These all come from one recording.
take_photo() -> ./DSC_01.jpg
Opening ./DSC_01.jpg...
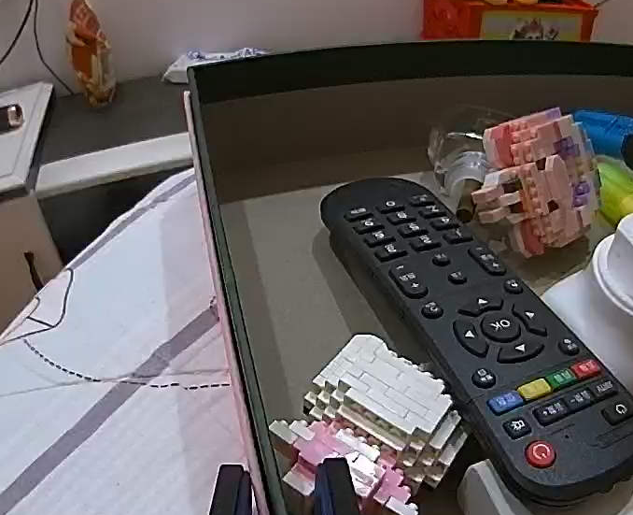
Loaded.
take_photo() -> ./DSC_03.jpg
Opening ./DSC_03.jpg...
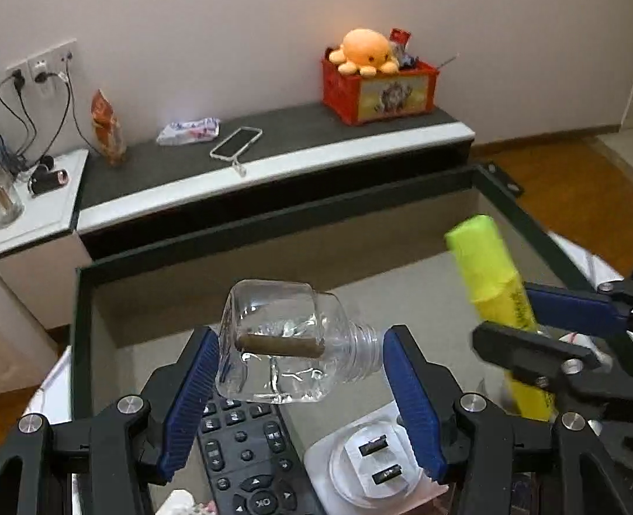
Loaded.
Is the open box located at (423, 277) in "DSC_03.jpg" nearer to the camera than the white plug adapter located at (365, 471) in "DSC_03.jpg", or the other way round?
The white plug adapter.
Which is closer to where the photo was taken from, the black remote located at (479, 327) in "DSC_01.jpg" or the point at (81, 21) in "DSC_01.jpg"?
The black remote located at (479, 327) in "DSC_01.jpg".
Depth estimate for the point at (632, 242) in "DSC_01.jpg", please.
About 145 millimeters.
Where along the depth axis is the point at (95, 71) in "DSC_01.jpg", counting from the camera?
About 988 millimeters.
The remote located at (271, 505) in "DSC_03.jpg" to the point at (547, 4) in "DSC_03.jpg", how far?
About 1980 millimeters.
